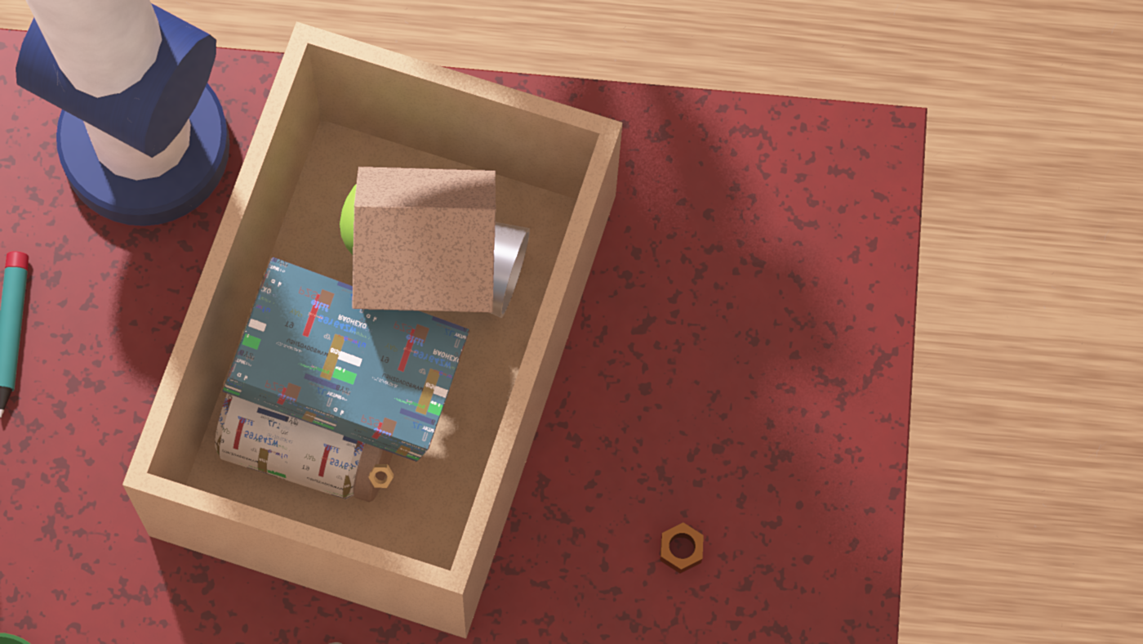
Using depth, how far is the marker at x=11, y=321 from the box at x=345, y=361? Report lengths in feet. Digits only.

1.0

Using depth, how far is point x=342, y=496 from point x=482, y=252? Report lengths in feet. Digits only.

0.8

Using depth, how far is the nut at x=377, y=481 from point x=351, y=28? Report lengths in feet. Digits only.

4.1

